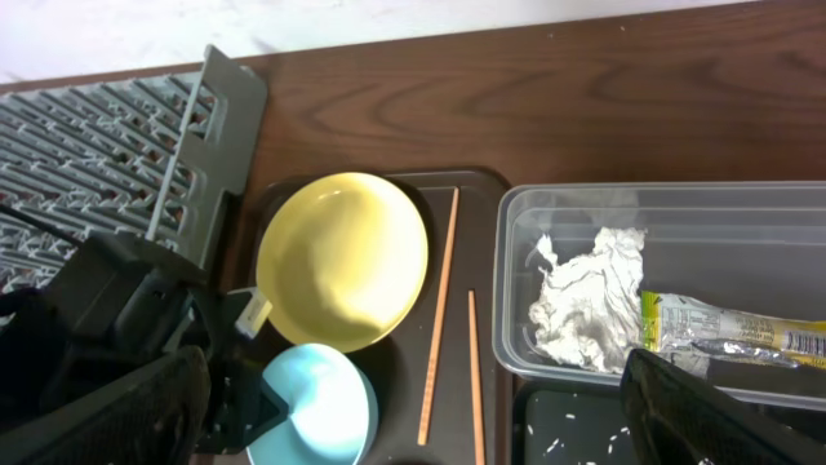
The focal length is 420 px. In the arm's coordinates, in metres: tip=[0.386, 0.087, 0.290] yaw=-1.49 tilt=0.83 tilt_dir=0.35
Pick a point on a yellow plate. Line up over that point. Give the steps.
Yellow plate: at (342, 252)
Spot straight below the gripper: (506, 388)
Error right in the picture ≈ -0.158 m
Error up in the picture ≈ 0.132 m
Picture right, in the arm's axes = (cos(yaw), sin(yaw)) = (cos(-1.49), sin(-1.49)) = (0.081, -0.997)
Picture up, in the arm's axes = (-sin(yaw), cos(yaw)) = (0.997, 0.081)
Move = error right × picture right + error up × picture up = -0.158 × (0.081, -0.997) + 0.132 × (0.997, 0.081) = (0.119, 0.168) m
Target = tip + move = (0.386, 0.087) + (0.119, 0.168) = (0.505, 0.255) m
Distance to move = √(0.119² + 0.168²) = 0.206 m
Lined up already (within 0.02 m)? 0.206 ≥ 0.02, so no
